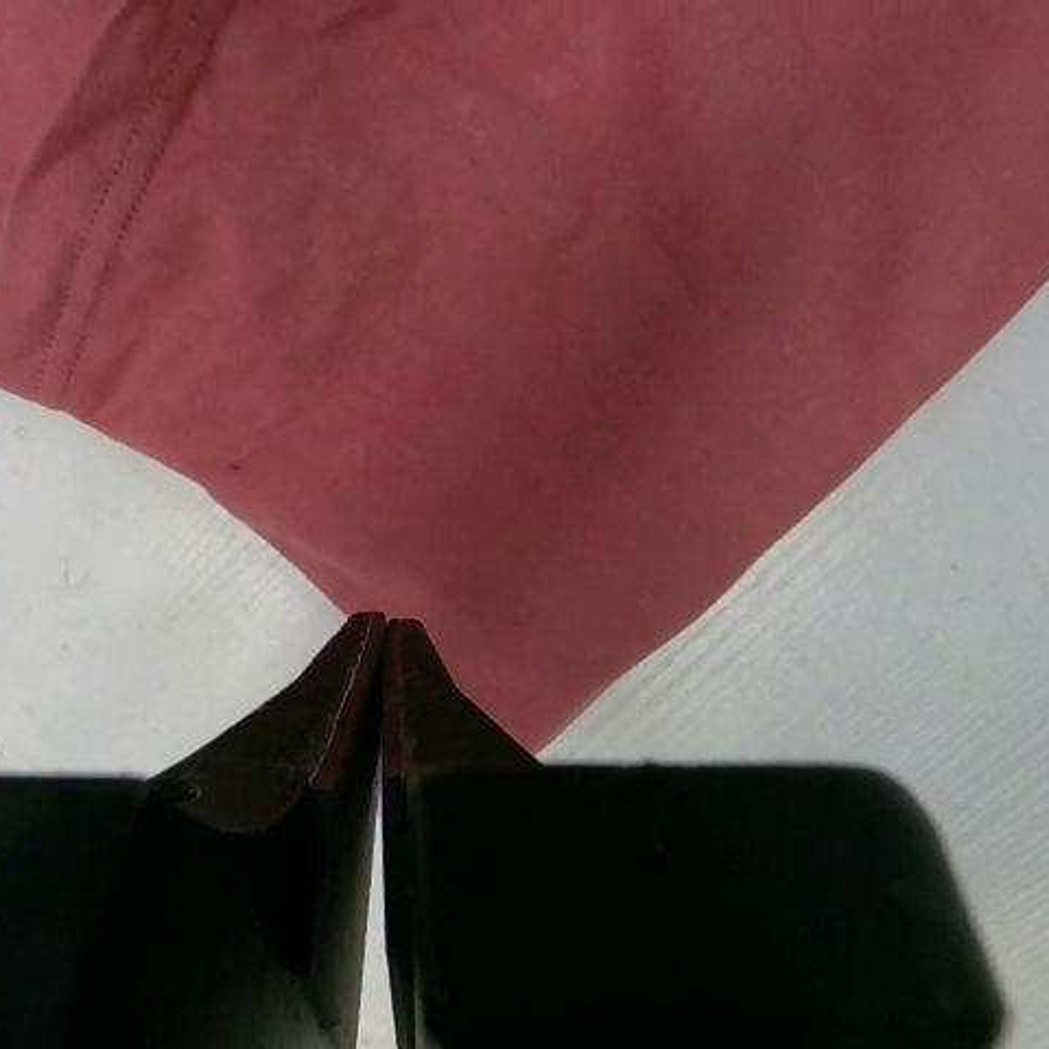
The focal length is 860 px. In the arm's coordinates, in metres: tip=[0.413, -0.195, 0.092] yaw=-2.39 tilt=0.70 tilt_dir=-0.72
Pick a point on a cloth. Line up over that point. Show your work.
Cloth: at (516, 307)
Where the gripper would land: (416, 564)
Gap right in the image ≈ 0.023 m
Gap up in the image ≈ 0.059 m
Image right, in the arm's axes = (cos(yaw), sin(yaw)) = (cos(-2.39), sin(-2.39)) = (-0.731, -0.683)
Image up, in the arm's axes = (-sin(yaw), cos(yaw)) = (0.683, -0.731)
Move = gap right × image right + gap up × image up = 0.023 × (-0.731, -0.683) + 0.059 × (0.683, -0.731) = (0.023, -0.059) m
Target = tip + move = (0.413, -0.195) + (0.023, -0.059) = (0.436, -0.254) m
Length of the move = √(0.023² + (-0.059)²) = 0.063 m
Lined up before the move (within 0.02 m)? 0.063 ≥ 0.02, so no
